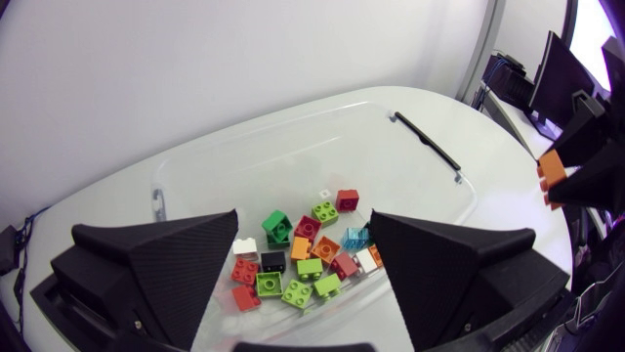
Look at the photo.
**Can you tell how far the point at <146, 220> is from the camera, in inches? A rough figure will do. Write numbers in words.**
Twelve inches.

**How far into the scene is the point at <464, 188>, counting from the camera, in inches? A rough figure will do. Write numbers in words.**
Seven inches.

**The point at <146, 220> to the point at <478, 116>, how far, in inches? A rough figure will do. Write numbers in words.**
Forty-one inches.

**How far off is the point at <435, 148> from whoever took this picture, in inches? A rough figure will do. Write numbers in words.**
Eight inches.

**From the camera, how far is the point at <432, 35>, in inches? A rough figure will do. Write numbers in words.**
Twenty-eight inches.

